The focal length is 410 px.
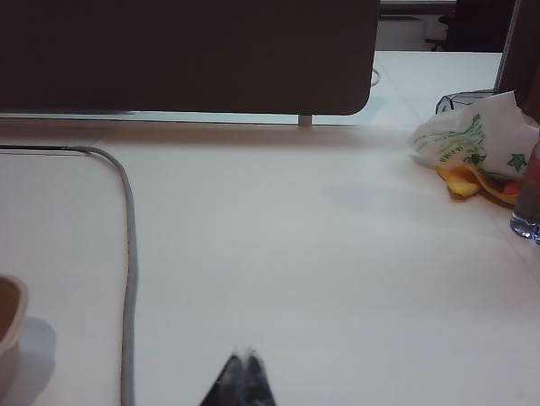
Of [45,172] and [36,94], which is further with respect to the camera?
[36,94]

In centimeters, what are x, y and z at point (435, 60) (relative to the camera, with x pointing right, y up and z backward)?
(49.1, 42.3, -122.4)

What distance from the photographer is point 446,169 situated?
1.708 feet

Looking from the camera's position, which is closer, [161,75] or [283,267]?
[283,267]

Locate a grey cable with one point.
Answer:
(132, 259)

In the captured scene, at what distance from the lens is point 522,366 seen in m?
0.275

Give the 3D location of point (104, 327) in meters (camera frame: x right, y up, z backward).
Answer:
(-0.123, -0.092, -0.310)

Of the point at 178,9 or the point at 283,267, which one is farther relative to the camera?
the point at 178,9

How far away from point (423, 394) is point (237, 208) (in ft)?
0.881

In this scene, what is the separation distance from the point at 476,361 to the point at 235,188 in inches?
12.44

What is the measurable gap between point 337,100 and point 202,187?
291mm

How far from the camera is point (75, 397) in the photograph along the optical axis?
10.21 inches

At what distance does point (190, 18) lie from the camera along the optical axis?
24.45 inches

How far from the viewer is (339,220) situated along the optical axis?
437mm

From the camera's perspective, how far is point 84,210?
0.460 meters

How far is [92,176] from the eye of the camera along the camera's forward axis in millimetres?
534

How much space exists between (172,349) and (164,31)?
50.8 cm

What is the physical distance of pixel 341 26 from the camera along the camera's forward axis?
60.6 centimetres
